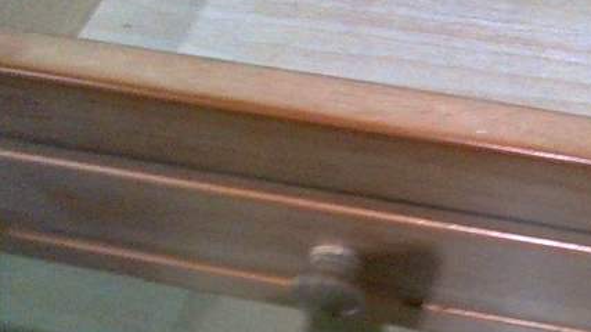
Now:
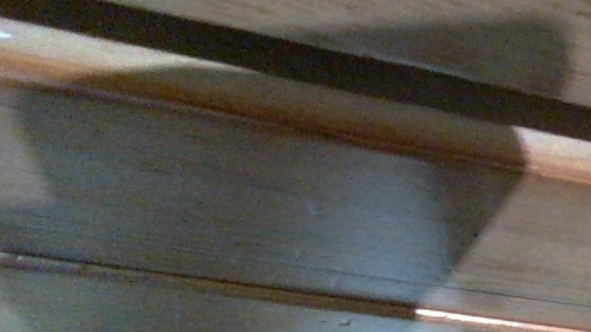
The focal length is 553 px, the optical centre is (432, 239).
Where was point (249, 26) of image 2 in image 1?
out of view
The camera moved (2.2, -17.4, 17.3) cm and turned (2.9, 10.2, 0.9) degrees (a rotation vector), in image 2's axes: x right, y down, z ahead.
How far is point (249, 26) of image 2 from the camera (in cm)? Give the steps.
Match in image 1: out of view, so can't triangulate
Depth ~ 5.2 cm
